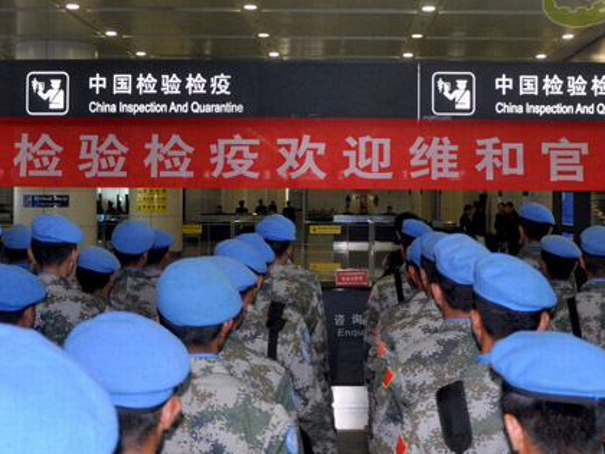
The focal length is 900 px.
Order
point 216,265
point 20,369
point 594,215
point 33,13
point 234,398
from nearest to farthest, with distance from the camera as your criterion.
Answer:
point 20,369
point 234,398
point 216,265
point 33,13
point 594,215

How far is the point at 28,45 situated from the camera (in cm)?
1505

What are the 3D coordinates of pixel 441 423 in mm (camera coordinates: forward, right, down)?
(2324, 363, 512)

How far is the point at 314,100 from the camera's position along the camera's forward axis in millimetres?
5868

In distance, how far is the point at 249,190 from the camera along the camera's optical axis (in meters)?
27.8

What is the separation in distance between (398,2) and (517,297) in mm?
9721

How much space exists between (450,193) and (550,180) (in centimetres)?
2275

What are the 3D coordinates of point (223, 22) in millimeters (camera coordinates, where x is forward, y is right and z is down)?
(13310, -1141, -2979)

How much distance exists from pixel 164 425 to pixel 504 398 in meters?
0.69

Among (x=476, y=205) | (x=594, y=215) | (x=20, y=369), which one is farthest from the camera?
(x=476, y=205)

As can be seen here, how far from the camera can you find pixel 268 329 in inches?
163

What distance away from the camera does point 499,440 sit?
236 cm

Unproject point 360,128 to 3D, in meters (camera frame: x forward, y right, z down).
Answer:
(6.20, 0.40, -0.67)

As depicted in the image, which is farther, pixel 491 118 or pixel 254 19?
pixel 254 19

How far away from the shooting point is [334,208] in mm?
29032

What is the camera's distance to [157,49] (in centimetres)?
1557

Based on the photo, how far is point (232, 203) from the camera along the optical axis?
27.4m

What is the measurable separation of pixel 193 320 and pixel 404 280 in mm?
4576

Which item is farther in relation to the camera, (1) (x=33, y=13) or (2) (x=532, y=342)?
(1) (x=33, y=13)

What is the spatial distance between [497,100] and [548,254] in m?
1.04

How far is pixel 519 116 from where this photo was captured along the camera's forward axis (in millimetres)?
5749

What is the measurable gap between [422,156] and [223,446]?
4.09 metres

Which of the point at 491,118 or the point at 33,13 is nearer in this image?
the point at 491,118
